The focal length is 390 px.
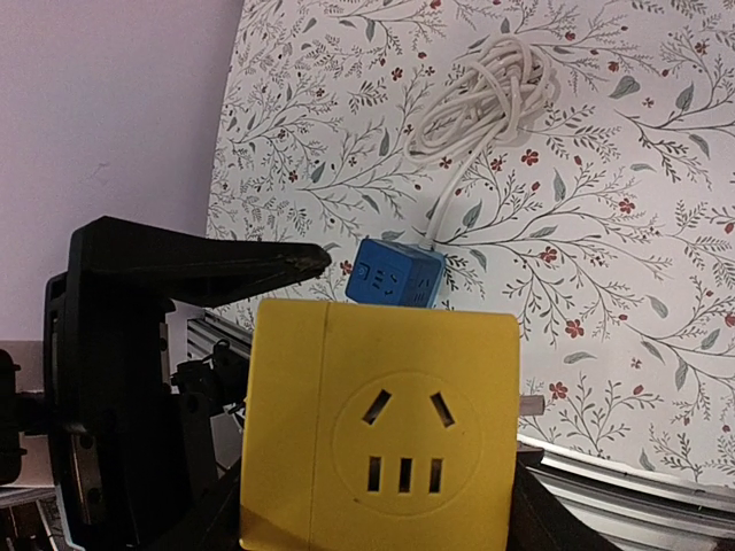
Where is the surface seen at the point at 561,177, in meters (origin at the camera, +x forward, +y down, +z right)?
(0.333, -0.090, 0.181)

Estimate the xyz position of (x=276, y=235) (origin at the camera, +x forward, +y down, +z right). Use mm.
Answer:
(570, -55, -138)

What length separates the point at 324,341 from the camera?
0.265ft

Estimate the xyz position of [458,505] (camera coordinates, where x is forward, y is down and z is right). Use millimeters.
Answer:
(72, 49, 19)

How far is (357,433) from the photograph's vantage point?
76mm

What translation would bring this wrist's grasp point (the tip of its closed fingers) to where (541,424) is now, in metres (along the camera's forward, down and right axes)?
(0.255, 0.099, 0.171)

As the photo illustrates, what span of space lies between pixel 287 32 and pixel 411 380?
2.131 feet

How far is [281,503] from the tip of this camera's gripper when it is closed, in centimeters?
3.0

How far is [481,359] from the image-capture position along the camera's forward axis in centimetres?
8.0

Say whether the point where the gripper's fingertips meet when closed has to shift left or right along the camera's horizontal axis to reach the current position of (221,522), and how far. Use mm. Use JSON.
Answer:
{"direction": "left", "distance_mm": 35}

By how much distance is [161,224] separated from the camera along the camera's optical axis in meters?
0.667

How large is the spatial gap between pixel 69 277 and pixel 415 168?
37.6cm

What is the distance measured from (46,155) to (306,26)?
470 mm

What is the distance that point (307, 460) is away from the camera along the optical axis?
0.242ft

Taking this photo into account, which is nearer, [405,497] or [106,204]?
[405,497]

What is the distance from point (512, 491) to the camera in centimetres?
7.8

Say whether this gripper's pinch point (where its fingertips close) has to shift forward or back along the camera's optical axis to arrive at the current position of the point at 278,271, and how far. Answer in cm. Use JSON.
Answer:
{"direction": "forward", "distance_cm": 3.2}

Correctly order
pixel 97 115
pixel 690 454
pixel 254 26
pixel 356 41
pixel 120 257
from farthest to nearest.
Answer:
pixel 254 26 → pixel 97 115 → pixel 356 41 → pixel 690 454 → pixel 120 257

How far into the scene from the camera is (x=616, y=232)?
304 millimetres

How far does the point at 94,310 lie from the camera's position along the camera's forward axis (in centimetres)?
10.6

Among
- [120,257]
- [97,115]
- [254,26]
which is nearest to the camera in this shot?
[120,257]

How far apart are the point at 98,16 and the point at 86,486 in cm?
73.4

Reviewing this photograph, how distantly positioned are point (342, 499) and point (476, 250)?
1.129 feet

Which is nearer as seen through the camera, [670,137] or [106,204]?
[670,137]

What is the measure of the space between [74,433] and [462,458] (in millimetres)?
118

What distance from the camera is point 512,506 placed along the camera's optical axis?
7.5 centimetres

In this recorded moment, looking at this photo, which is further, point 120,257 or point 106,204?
point 106,204
